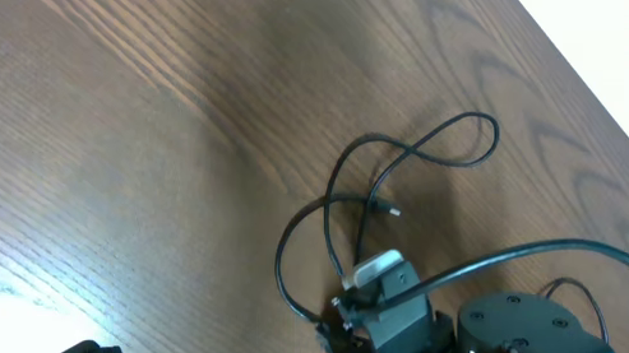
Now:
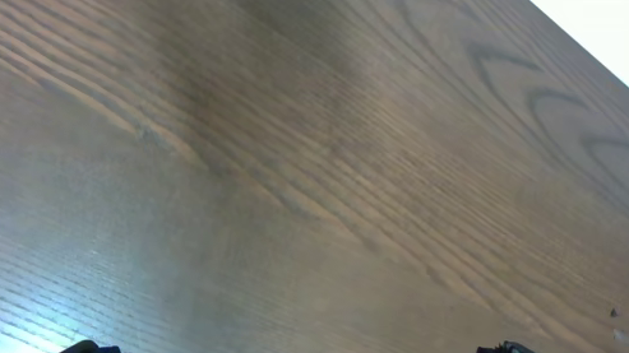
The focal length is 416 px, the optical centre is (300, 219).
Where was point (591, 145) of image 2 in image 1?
[624, 230]
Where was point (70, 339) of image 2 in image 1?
[137, 326]
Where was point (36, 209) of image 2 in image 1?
[132, 200]
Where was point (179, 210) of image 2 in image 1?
[254, 224]
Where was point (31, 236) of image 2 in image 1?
[122, 224]
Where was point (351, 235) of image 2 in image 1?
hidden
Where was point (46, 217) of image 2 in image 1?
[139, 209]
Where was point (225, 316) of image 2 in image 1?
[276, 330]
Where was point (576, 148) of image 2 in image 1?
[610, 230]
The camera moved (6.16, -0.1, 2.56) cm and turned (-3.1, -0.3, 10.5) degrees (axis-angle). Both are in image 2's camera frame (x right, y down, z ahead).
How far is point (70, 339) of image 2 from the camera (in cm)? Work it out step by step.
Match in image 1: (137, 326)
Lens distortion: small
With the camera's turn undone = (137, 326) rotated by (3.1, 0.3, -10.5) degrees = (162, 329)
Parallax in x = 162 − 70 = 92 px
Pixels from centre = 162 − 300 = -138 px
Depth = (focal length × move right − pixels from centre × move ahead) / parallax = (416 × 6.16 − (-138) × 2.56) / 92 = (2562.56 − (-353.28)) / 92 = 2915.84 / 92 = 31.7 cm
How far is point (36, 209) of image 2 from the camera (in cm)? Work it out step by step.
Match in image 1: (132, 200)
Lens distortion: small
With the camera's turn undone = (132, 200) rotated by (3.1, 0.3, -10.5) degrees = (131, 208)
Parallax in x = 131 − 36 = 95 px
Pixels from centre = 131 − 300 = -169 px
Depth = (focal length × move right − pixels from centre × move ahead) / parallax = (416 × 6.16 − (-169) × 2.56) / 95 = (2562.56 − (-432.64)) / 95 = 2995.2 / 95 = 31.5 cm
